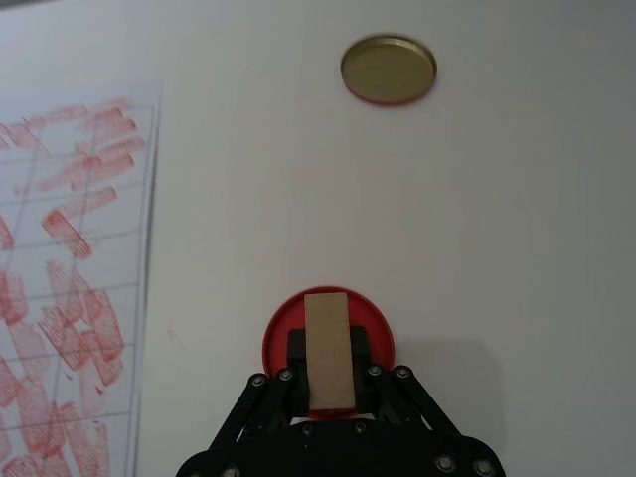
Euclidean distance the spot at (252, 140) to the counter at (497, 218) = 6.2 inches
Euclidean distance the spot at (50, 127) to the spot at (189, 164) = 4.3 inches
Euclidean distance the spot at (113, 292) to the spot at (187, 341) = 2.1 inches
